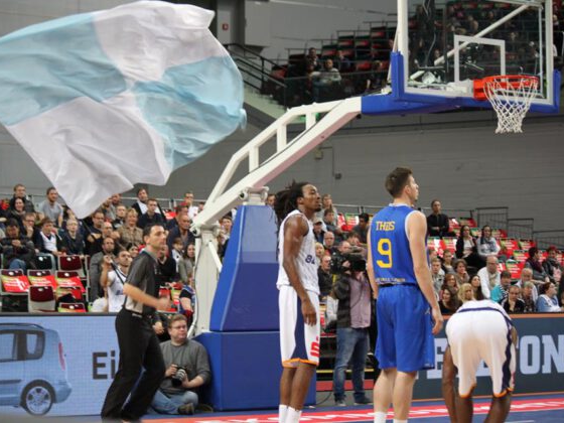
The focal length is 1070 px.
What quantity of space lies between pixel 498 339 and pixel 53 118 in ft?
13.5

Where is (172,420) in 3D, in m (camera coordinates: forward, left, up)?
(12.10, 1.24, -2.37)

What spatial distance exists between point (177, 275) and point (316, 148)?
478 inches

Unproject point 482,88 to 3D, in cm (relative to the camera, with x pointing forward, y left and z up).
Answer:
(1434, -270, 166)

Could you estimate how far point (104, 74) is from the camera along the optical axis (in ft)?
31.5

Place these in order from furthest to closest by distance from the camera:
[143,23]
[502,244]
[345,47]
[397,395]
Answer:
[345,47]
[502,244]
[143,23]
[397,395]

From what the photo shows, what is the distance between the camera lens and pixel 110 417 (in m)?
9.26

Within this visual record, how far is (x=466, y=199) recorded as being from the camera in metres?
28.4

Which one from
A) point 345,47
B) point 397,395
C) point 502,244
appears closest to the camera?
point 397,395

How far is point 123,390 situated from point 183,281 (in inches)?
321

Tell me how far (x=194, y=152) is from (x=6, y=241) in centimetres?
766

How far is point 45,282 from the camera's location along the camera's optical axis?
16505mm

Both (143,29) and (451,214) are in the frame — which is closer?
(143,29)

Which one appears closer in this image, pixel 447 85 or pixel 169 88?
pixel 169 88

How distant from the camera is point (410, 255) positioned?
851cm

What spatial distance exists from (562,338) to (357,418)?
16.6 ft

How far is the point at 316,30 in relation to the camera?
32.8 metres

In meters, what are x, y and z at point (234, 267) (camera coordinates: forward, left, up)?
(12.80, 0.57, -0.67)

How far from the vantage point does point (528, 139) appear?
27706mm

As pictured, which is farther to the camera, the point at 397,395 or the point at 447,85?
the point at 447,85

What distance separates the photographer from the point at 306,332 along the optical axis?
889 centimetres

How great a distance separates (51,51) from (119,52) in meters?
0.72

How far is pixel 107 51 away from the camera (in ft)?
31.7
